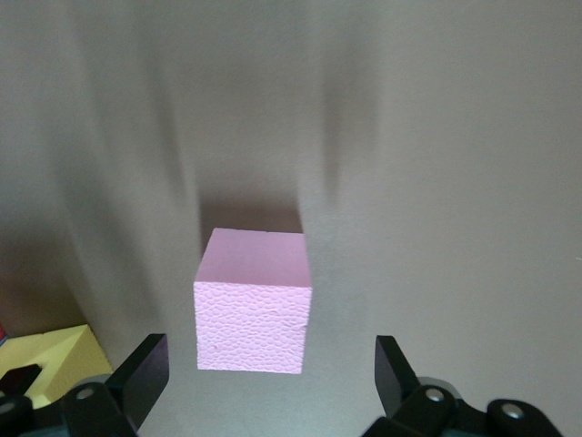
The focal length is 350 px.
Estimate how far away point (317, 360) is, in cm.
28.0
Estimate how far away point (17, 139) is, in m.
0.206
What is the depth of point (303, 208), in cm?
22.9
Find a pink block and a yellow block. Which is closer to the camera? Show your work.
Pink block: at (253, 279), depth ≈ 18.3 cm
Yellow block: at (69, 355), depth ≈ 23.6 cm
Comparison: 18.3 < 23.6
Closer: pink block
